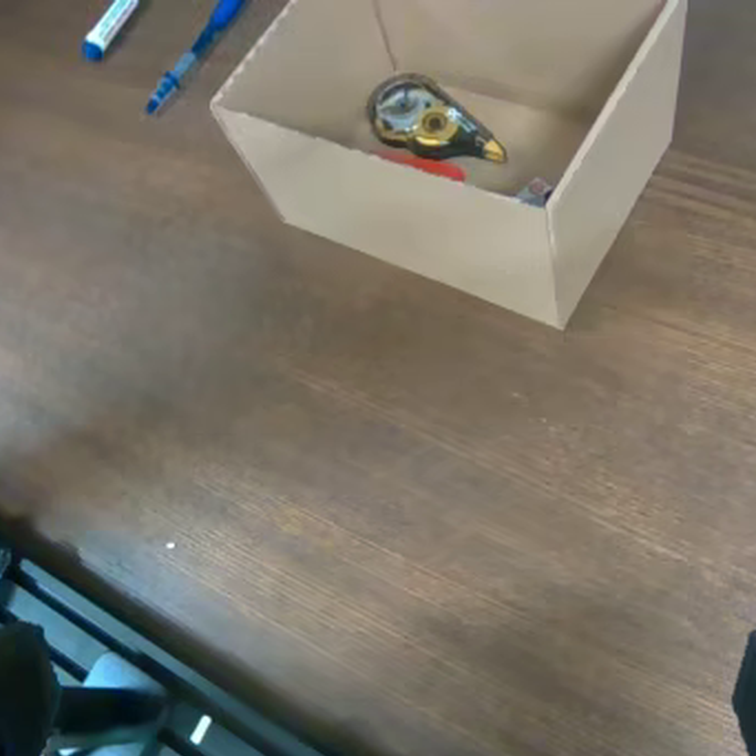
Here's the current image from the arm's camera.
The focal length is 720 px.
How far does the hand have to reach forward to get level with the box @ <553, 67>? approximately 37.2 centimetres
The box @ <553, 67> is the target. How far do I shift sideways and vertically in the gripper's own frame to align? right 8.5 centimetres and up 7.2 centimetres
